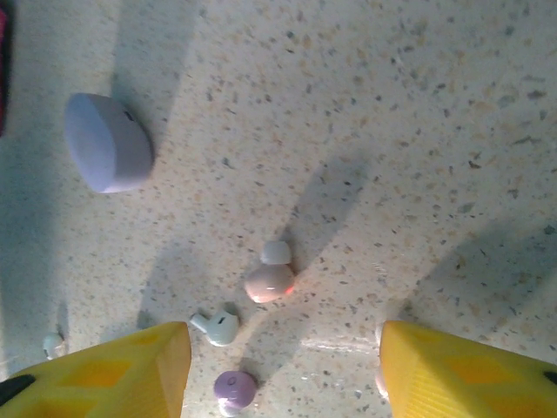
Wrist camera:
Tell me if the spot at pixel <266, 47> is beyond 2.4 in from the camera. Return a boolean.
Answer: true
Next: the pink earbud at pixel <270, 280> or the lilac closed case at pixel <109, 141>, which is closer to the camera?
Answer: pink earbud
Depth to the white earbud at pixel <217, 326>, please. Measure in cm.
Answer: 15.9
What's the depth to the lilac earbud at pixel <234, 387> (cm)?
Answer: 15.6
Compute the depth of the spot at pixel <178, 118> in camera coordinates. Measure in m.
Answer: 0.171
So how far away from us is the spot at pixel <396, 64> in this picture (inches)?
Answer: 4.2
